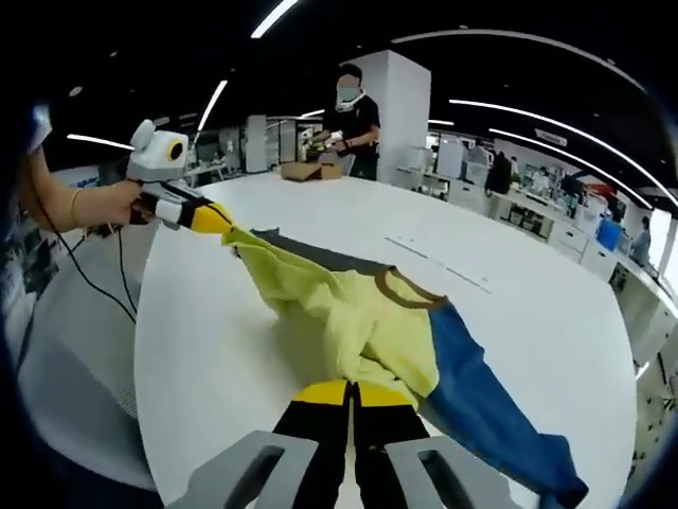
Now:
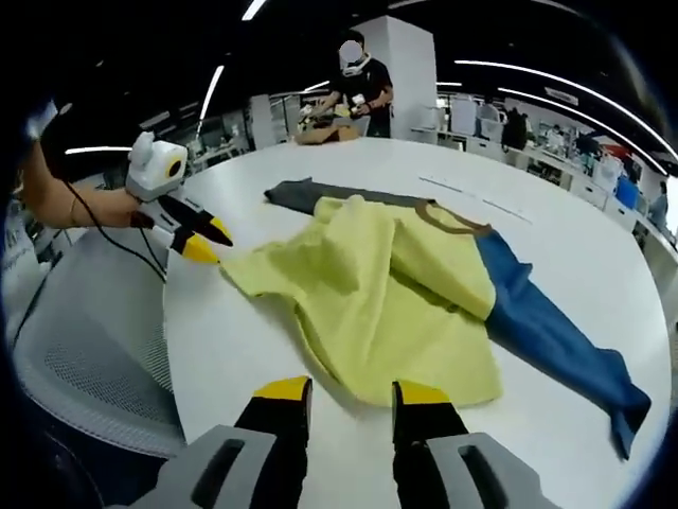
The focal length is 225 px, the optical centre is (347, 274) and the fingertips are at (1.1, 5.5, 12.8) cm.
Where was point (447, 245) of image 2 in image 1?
[401, 320]
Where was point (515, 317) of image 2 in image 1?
[454, 402]
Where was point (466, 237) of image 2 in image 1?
[420, 311]
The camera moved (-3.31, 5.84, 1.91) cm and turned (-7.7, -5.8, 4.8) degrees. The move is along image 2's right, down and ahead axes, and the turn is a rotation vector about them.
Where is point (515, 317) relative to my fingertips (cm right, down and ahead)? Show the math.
In image 1: (454, 402)
Lens distortion: too large to triangulate
Depth: about 15.8 cm
Right of the camera: about 15.0 cm
Down from the camera: about 3.8 cm
Offset = (right, down, depth) - fingertips = (15.0, 3.8, 15.8) - (1.1, 5.5, 12.8) = (13.9, -1.7, 3.0) cm
Between the fingers? no
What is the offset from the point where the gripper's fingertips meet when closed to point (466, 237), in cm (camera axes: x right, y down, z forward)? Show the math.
In image 1: (420, 311)
Lens distortion: too large to triangulate
Depth: about 27.3 cm
Right of the camera: about 16.2 cm
Down from the camera: about -5.2 cm
Offset = (right, down, depth) - fingertips = (16.2, -5.2, 27.3) - (1.1, 5.5, 12.8) = (15.1, -10.7, 14.5) cm
Between the fingers? no
